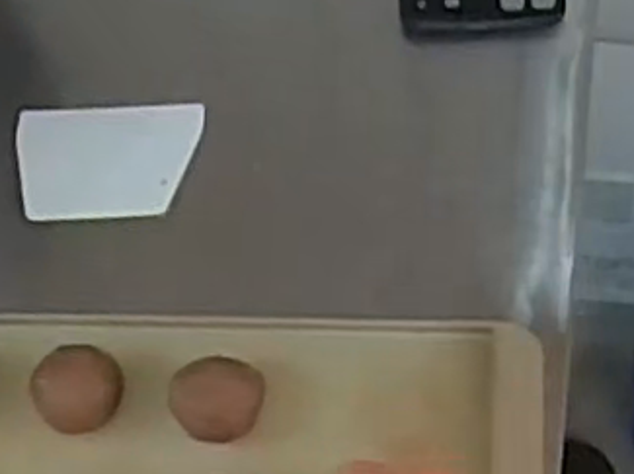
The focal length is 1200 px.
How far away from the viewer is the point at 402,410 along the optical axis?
69.8 cm

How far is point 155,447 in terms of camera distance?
0.719m

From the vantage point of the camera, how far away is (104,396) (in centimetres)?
70.3

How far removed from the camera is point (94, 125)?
806mm

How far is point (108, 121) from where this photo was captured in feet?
2.650

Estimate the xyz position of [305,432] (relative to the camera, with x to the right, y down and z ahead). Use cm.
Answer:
(-0.6, 11.4, 71.0)

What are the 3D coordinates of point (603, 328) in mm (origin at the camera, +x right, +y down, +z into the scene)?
(361, 116, 1489)

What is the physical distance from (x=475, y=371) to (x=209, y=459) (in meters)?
0.164

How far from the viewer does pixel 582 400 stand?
4.924 ft

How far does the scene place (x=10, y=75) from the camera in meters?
0.961

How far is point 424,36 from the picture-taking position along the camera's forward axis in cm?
83.1

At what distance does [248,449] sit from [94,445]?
88 millimetres

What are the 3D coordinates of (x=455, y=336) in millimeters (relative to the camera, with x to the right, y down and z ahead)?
(82, 59, 709)

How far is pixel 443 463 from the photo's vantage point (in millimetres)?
683
